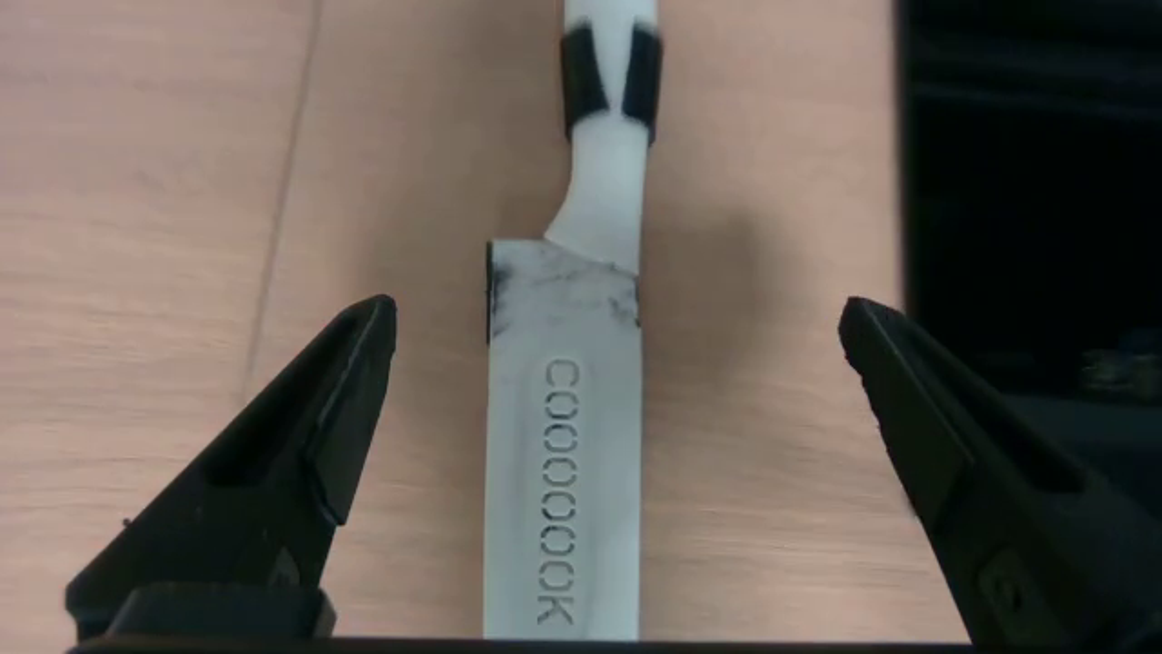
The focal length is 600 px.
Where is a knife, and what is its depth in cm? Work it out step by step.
Location: (578, 491)
Edge pixels: (486, 316), (639, 322)
Size in the image = sqrt((639 - 486)**2 + (322 - 316)**2) = 153 px
True size ~ 4.3 cm
Depth = focal length * true size / size in the image = 600 * 4.3 / 153 = 16.9 cm
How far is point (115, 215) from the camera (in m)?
0.20
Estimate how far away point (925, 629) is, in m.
0.18
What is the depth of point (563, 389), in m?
0.16
